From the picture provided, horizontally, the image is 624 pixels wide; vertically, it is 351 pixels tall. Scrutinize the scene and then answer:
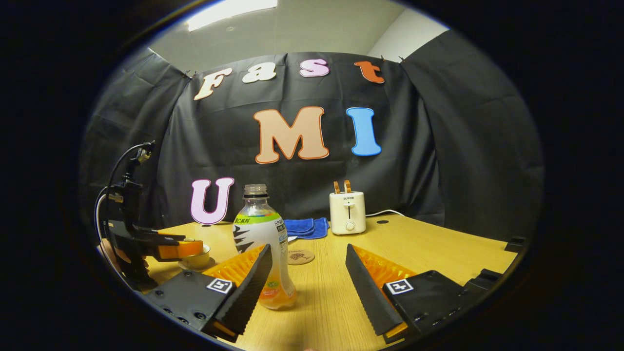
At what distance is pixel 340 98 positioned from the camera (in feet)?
2.500

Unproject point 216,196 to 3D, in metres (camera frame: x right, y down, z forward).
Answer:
(-0.520, 0.102, 0.709)

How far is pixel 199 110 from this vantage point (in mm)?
732

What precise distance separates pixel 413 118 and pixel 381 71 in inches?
19.42

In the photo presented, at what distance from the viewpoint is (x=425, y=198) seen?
64.2 cm

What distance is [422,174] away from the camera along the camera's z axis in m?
0.649

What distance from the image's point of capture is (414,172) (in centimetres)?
66.3

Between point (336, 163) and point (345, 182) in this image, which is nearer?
point (345, 182)

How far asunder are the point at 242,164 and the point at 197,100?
2.437 feet

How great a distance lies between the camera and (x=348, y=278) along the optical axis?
0.716 ft

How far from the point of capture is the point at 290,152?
2.400 ft

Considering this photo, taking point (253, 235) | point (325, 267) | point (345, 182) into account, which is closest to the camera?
point (253, 235)

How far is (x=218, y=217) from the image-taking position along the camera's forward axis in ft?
2.131

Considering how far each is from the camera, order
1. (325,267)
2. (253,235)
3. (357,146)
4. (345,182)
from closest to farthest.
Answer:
1. (253,235)
2. (325,267)
3. (345,182)
4. (357,146)

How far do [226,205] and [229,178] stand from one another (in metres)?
0.166

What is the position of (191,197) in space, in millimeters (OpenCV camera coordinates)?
(-700, 115, 680)

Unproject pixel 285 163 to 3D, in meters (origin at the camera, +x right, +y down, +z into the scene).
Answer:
(-0.132, -0.088, 0.733)

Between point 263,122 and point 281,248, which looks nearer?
point 281,248

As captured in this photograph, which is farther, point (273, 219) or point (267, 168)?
point (267, 168)

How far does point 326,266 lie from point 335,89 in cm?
95.7

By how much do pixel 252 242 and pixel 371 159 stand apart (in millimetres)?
729

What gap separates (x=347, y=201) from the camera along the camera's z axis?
0.485 m

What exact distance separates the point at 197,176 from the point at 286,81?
850 mm
